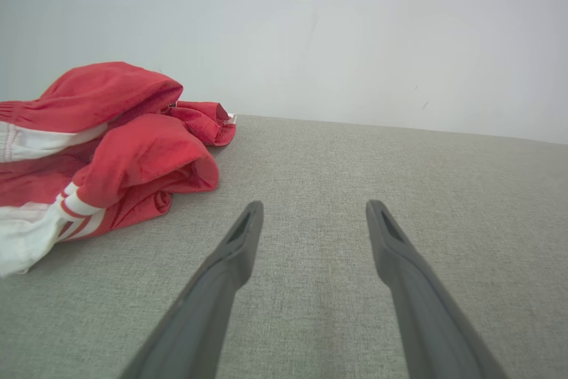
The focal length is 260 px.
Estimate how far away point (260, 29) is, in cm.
51.7
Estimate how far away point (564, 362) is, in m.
0.16
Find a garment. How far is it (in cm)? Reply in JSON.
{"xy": [96, 158], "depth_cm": 15.7}
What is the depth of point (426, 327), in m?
0.06
